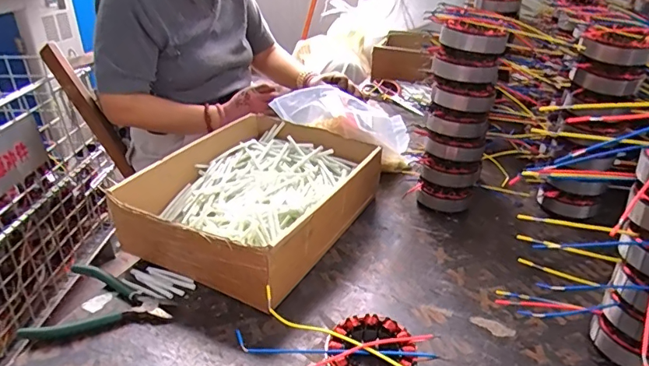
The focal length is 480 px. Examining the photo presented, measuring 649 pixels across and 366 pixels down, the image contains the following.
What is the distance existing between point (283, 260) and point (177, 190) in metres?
0.232

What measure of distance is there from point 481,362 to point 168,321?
0.331 metres

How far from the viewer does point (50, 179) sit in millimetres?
1154

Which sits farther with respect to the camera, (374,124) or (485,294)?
(374,124)

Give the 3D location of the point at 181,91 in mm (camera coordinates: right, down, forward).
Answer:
(-302, -194, 1013)

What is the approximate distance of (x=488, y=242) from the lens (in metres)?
0.667

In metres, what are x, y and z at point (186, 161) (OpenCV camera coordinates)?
(-0.196, -0.030, 0.677)

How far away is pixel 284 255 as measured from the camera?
518 millimetres

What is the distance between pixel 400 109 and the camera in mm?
1116

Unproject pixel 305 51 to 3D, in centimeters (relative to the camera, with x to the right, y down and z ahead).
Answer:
(-5.7, -39.2, 142.1)

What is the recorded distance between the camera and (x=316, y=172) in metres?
0.718

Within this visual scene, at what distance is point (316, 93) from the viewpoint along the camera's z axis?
0.767 m

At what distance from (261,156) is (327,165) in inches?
4.11

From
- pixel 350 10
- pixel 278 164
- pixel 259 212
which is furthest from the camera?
pixel 350 10

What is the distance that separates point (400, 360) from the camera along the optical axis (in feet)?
1.443

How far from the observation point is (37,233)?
110.1 centimetres

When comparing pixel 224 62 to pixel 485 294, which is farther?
pixel 224 62

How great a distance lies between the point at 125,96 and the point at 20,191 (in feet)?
1.044

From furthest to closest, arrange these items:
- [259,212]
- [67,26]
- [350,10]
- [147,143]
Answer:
[67,26], [350,10], [147,143], [259,212]

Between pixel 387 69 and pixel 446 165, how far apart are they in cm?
63.2

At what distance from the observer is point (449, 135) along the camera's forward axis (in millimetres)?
684

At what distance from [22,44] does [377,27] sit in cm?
134.4

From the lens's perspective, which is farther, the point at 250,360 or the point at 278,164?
the point at 278,164
